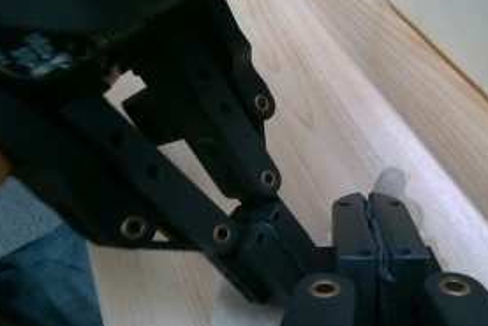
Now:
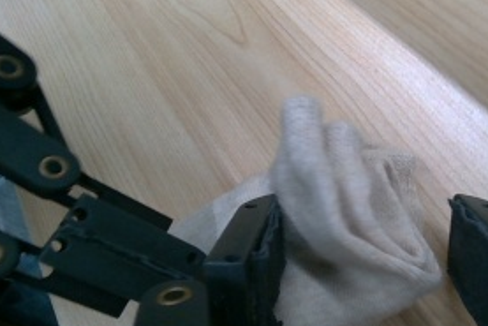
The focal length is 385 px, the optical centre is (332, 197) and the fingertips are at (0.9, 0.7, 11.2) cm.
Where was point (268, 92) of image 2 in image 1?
[327, 173]
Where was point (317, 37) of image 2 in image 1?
[365, 129]
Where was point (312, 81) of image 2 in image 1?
[363, 172]
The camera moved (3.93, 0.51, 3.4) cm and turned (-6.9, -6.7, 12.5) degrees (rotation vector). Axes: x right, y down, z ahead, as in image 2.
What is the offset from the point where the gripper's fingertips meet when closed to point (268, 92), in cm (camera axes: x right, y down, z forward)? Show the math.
Same point in image 1: (327, 173)
Lens distortion: small
Without the rotation = (327, 173) rotated by (6.9, 6.7, -12.5) degrees = (362, 123)
Shift in x = 362 - 268 = 94 px
Pixels from centre = 362 - 332 = 30 px
Depth = (focal length * move right - pixels from centre * move ahead) / shift = (385 * 3.93 - 30 * 3.4) / 94 = (1513.05 - 102) / 94 = 1411.05 / 94 = 15.0 cm
Right of the camera = (x - centre x) * depth / focal length = (268 - 332) * 15.0 / 385 = -2.5 cm
Down from the camera = (y - centre y) * depth / focal length = (92 - 197) * 15.0 / 385 = -4.1 cm
Offset = (right, down, depth) - fingertips = (-2.5, -4.1, 15.0) - (0.9, 0.7, 11.2) = (-3.4, -4.8, 3.8) cm
Between the fingers? no
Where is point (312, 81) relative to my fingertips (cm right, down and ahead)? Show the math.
Same point in image 1: (363, 172)
Lens distortion: small
Without the rotation = (363, 172) rotated by (6.9, 6.7, -12.5) degrees = (398, 113)
Shift in x = 398 - 312 = 86 px
Pixels from centre = 398 - 332 = 66 px
Depth = (focal length * move right - pixels from centre * move ahead) / shift = (385 * 3.93 - 66 * 3.4) / 86 = (1513.05 - 224.4) / 86 = 1288.65 / 86 = 15.0 cm
Right of the camera = (x - centre x) * depth / focal length = (312 - 332) * 15.0 / 385 = -0.8 cm
Down from the camera = (y - centre y) * depth / focal length = (81 - 197) * 15.0 / 385 = -4.5 cm
Offset = (right, down, depth) - fingertips = (-0.8, -4.5, 15.0) - (0.9, 0.7, 11.2) = (-1.7, -5.2, 3.8) cm
Between the fingers? no
